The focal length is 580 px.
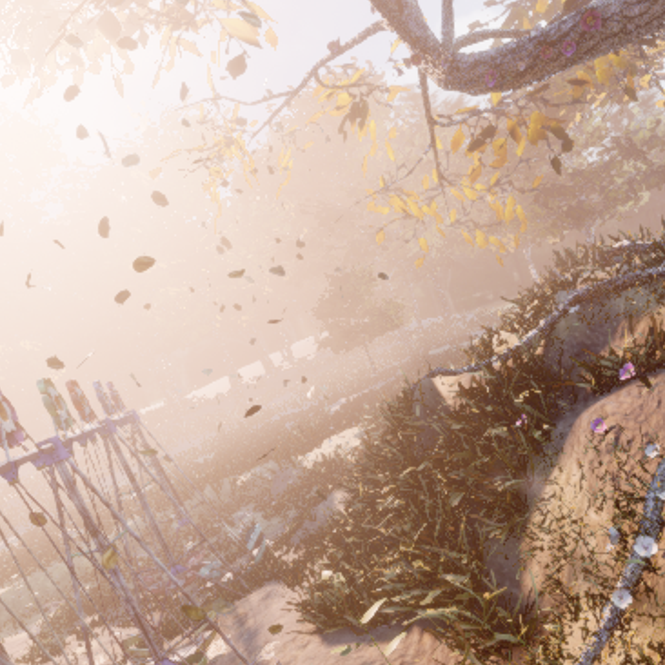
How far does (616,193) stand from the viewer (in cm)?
4050

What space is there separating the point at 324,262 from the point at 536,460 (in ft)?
162

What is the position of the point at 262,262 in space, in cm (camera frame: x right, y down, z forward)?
(-780, -785, 7291)

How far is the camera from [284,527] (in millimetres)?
20185

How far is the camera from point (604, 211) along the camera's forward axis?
4422 cm

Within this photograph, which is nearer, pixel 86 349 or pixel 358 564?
pixel 358 564

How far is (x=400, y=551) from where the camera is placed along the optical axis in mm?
12443

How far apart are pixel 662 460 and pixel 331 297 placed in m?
38.2

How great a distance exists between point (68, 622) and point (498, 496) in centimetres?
1823

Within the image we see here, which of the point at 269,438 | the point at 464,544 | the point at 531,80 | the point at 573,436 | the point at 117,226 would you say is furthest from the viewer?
the point at 117,226

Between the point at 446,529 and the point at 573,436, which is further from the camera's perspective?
the point at 446,529

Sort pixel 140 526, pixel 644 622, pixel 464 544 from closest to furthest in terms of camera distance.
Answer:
1. pixel 644 622
2. pixel 464 544
3. pixel 140 526

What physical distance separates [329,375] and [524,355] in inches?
2313

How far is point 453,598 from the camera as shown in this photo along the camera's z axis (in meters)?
9.66

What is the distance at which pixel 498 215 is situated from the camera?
25.6 metres

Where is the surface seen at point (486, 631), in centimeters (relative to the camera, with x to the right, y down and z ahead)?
(258, 501, 896)

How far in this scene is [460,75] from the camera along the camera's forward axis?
14248mm

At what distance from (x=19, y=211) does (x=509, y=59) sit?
7394 centimetres

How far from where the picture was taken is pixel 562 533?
29.0 ft

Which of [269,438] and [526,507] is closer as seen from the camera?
[526,507]

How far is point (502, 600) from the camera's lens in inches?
371

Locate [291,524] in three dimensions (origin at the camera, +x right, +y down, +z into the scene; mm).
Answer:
(-1340, 6816, 20105)

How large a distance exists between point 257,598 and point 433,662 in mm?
7684
